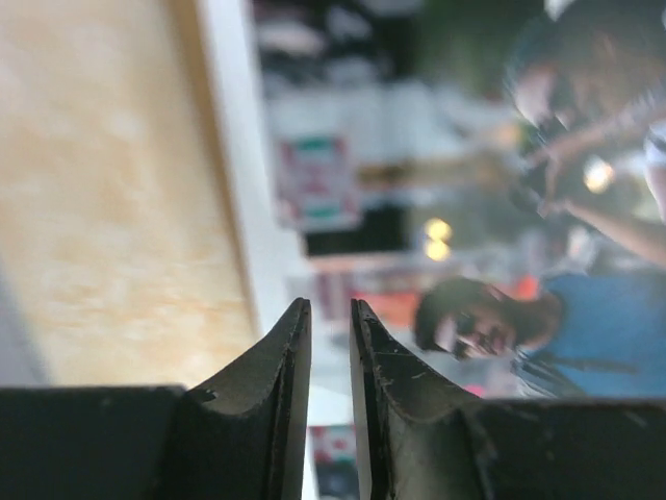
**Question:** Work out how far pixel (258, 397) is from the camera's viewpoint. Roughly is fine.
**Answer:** 7 centimetres

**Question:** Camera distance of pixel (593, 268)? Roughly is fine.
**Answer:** 18 centimetres

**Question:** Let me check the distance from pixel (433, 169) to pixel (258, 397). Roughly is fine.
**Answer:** 13 centimetres

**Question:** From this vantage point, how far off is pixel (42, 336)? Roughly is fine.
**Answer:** 23 centimetres

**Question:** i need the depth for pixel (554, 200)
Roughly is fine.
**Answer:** 18 centimetres

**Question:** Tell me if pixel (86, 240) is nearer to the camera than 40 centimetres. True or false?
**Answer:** true

